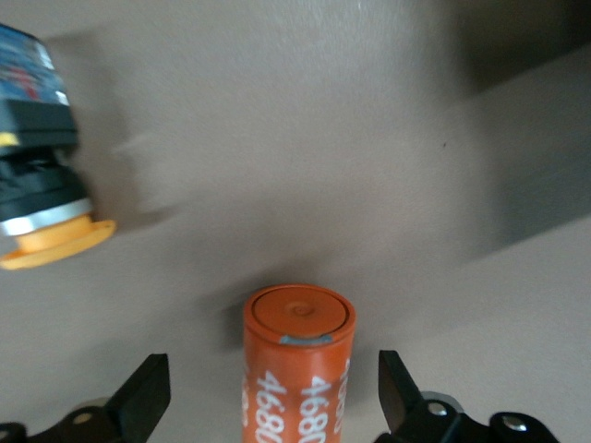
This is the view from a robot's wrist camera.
To aim the arm at the orange cylinder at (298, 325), jog it 1.0 cm to the right and 2.7 cm up.
